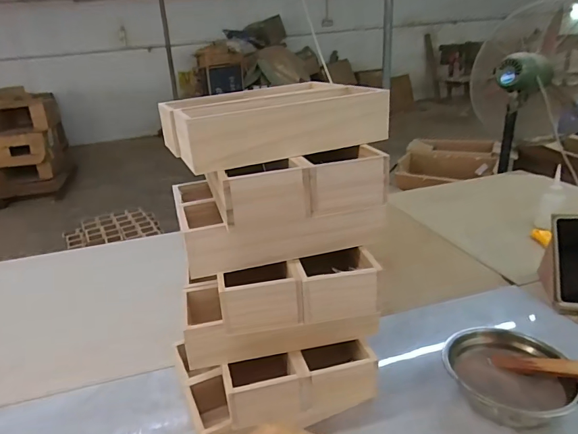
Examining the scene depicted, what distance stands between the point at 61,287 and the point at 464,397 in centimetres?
97.7

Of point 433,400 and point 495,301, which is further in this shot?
point 495,301

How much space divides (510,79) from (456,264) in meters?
1.091

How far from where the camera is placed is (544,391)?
640mm

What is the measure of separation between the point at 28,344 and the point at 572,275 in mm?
1154

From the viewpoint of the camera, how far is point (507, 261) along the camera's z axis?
106.7 centimetres

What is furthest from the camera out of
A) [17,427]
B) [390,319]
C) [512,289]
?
[512,289]

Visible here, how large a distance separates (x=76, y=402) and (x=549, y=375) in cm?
74.0

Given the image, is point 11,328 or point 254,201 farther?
point 11,328

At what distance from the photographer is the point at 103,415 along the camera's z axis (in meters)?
0.655

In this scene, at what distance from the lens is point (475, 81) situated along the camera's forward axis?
7.136 ft

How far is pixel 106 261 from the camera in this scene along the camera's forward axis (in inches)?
45.96

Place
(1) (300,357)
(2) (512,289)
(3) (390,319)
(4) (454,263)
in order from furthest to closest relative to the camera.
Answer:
(4) (454,263) > (2) (512,289) > (3) (390,319) > (1) (300,357)

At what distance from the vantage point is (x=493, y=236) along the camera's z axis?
112.1 cm

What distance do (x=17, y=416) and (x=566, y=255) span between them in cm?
105.5

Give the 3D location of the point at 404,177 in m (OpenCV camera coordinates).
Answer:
(0.629, -0.216, 2.356)

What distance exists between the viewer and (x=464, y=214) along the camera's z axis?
1.207 m

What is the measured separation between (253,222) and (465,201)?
0.912 metres

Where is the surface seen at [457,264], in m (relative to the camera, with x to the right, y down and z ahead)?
(0.403, 0.114, 1.044)

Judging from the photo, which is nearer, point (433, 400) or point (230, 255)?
point (230, 255)

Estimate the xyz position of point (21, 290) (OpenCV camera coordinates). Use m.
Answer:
(-0.698, 0.191, 1.051)

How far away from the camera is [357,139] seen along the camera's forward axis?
0.596 meters

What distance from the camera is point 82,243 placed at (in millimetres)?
1693
